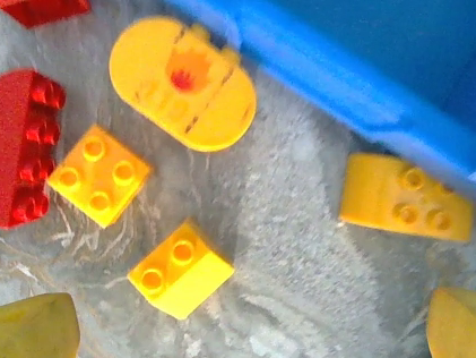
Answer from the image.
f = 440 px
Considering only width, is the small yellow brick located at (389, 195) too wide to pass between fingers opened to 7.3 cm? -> No.
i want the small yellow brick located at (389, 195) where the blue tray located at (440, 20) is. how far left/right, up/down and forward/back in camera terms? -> Right by 3.2 cm; up by 8.3 cm; forward by 2.1 cm.
